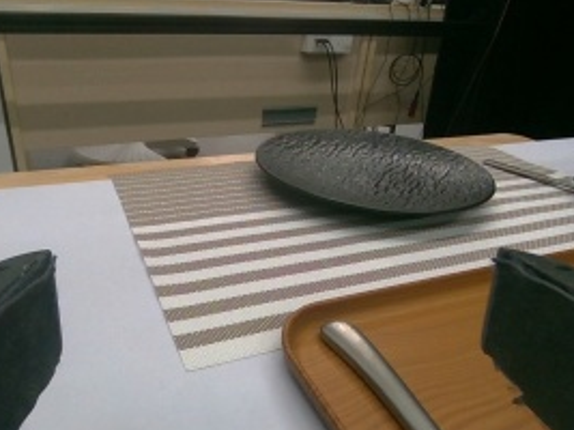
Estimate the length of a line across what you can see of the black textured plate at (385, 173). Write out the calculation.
Physical span ≈ 20.1 cm
Edges: (256, 157), (492, 186)
Span in the image = √((492 − 256)² + (186 − 157)²) = 238 px
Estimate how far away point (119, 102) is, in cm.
139.8
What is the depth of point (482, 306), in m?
0.267
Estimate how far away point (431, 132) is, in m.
1.515
